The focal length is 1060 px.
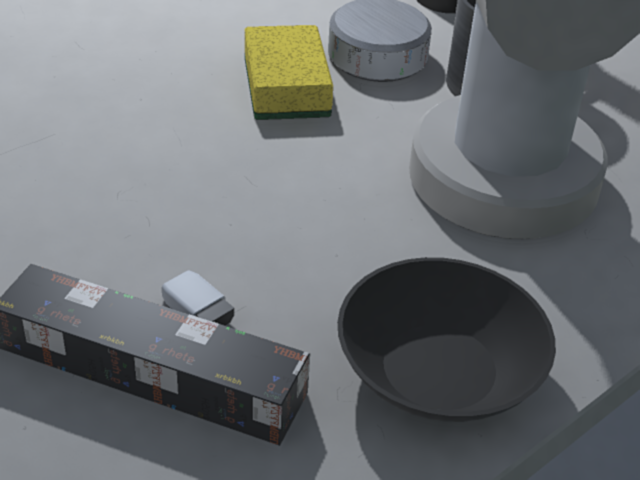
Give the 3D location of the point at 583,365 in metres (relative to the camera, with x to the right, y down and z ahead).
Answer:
(0.160, 0.076, 0.644)

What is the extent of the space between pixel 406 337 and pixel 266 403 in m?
0.119

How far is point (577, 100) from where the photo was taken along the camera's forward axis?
705 millimetres

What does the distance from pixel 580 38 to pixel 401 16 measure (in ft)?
0.888

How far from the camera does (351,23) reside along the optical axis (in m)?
0.870

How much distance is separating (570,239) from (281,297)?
0.686 feet

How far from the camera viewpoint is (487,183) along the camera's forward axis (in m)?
0.718

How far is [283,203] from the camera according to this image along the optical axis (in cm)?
74.6

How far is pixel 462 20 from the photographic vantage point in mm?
820

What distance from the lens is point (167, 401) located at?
0.599m

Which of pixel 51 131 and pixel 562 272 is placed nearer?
pixel 562 272

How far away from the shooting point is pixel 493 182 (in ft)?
2.359

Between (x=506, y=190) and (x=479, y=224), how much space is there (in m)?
0.030

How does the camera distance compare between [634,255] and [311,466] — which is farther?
[634,255]

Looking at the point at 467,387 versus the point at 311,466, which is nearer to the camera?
the point at 311,466

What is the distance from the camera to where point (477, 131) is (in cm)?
71.8

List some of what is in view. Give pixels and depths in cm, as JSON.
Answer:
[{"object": "bowl", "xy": [446, 338], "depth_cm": 64.9}, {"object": "box", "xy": [155, 352], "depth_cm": 58.7}]

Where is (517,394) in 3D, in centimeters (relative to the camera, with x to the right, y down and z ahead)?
(11.2, 8.7, 59.8)
